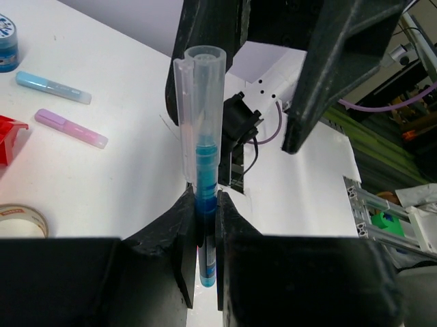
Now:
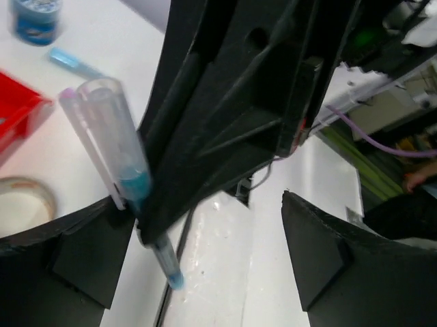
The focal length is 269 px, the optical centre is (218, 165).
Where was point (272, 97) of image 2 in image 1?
moved
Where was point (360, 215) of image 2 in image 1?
[359, 181]
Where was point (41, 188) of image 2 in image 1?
[31, 211]
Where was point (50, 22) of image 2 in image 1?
[10, 47]
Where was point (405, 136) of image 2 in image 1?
[397, 95]
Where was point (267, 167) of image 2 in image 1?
[254, 151]
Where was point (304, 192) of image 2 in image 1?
[298, 171]
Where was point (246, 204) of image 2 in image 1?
[242, 191]
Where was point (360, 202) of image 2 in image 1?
[357, 169]
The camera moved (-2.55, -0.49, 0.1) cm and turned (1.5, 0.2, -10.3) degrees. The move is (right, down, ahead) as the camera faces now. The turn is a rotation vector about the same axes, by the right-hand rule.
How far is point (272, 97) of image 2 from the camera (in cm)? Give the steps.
Match in image 1: it moved, so can't triangulate
Estimated depth: about 11.5 cm
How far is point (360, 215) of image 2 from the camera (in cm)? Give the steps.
Match in image 1: (359, 181)
Lens distortion: small
With the camera's turn undone = (359, 181) rotated by (-1.5, -0.2, 10.3) degrees = (352, 213)
Parallax in x = 352 - 360 = -8 px, too small to triangulate
Estimated depth: about 88.0 cm
